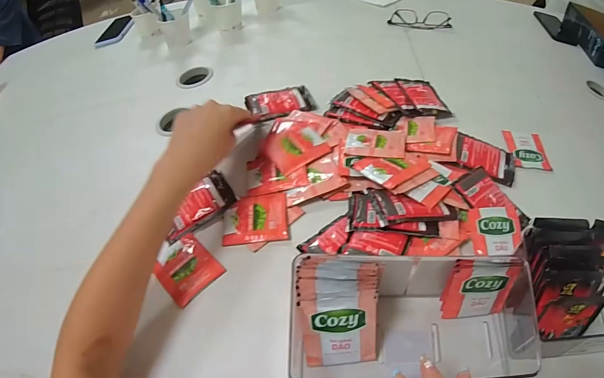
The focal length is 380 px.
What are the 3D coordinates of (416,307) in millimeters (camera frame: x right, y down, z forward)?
(112, 116, 352)

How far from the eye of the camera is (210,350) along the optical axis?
33.9 cm

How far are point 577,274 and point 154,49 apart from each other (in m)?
0.84

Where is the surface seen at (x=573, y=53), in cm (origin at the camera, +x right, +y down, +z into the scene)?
(61.1, -34.6, 69.2)

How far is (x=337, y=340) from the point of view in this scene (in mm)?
310

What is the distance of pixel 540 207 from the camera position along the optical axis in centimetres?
41.5

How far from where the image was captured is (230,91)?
0.60m

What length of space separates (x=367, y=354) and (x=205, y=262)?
196 millimetres

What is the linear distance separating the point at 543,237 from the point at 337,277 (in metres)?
0.19

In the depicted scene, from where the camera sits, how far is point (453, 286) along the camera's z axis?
0.31 m

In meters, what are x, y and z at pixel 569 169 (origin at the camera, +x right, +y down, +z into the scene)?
(0.384, -0.041, 0.458)

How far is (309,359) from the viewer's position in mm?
317

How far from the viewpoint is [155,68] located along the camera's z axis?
0.70 metres

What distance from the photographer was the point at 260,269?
39.2 centimetres

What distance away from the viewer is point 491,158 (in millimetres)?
467
